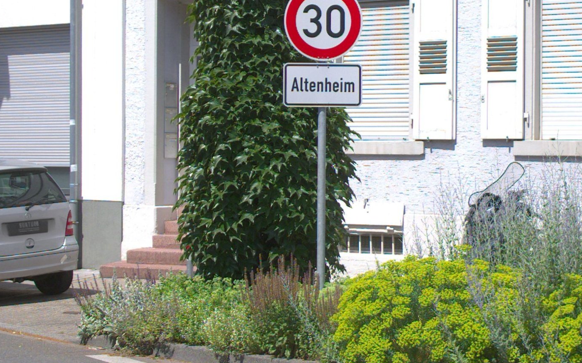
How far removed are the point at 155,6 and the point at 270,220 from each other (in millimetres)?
7692

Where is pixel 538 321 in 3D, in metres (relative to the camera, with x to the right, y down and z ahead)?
(1.43, 0.81, 8.44)

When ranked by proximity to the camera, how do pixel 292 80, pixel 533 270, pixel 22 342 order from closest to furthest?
pixel 533 270, pixel 292 80, pixel 22 342

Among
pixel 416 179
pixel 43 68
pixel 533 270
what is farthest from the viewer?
pixel 43 68

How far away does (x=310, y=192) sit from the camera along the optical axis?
11.6 metres

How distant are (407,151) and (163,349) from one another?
6.05 m

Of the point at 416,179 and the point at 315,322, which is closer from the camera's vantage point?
the point at 315,322

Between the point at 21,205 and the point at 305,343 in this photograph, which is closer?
the point at 305,343

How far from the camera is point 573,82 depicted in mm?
15968

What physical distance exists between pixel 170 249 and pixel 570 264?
1033 centimetres

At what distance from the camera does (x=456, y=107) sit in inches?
650

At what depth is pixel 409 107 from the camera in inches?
674

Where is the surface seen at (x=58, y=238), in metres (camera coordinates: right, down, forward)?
(-2.57, 0.63, 16.05)

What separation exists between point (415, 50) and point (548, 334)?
9.00 m

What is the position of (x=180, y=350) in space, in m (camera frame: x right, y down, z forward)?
(-0.87, 1.31, 11.37)

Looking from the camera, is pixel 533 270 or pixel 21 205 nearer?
pixel 533 270

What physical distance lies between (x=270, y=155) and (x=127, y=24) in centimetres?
784

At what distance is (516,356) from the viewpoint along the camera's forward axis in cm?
851

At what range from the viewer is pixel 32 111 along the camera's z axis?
20.3m

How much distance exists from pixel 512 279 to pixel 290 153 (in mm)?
2681

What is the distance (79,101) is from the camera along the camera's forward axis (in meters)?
19.9

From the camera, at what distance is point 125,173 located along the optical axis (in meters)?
19.2

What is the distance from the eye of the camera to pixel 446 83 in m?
16.6
